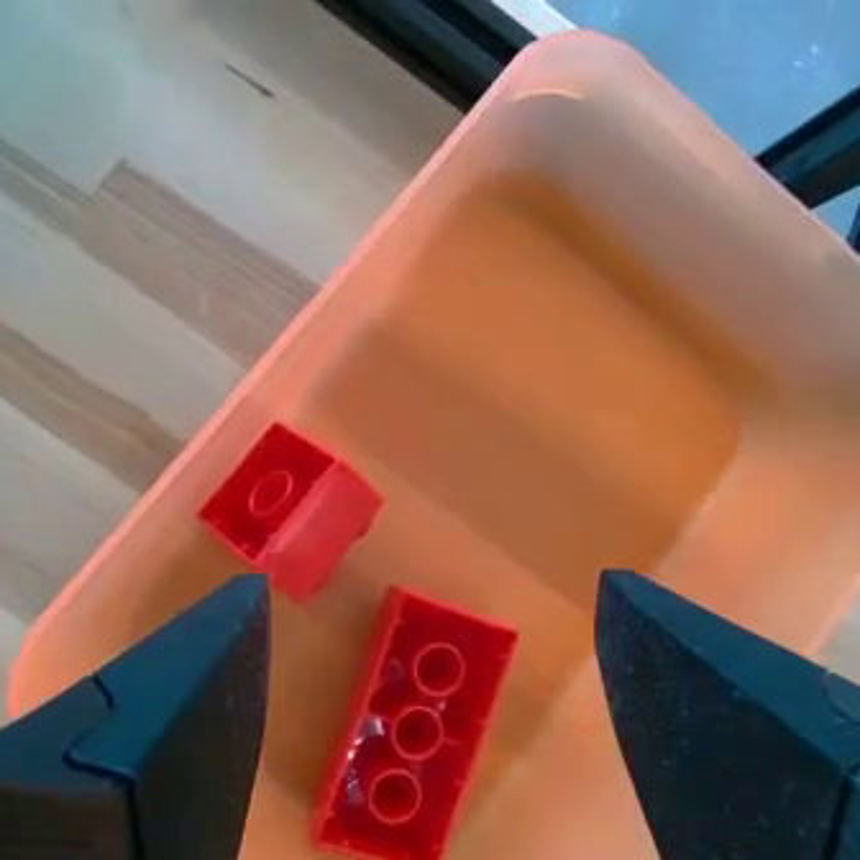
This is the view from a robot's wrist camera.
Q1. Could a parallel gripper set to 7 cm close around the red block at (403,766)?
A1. Yes.

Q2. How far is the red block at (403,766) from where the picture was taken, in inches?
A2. 8.1 in.

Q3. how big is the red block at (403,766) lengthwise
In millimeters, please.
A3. 65 mm.

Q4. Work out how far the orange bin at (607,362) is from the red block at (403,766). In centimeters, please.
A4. 12.6 cm.

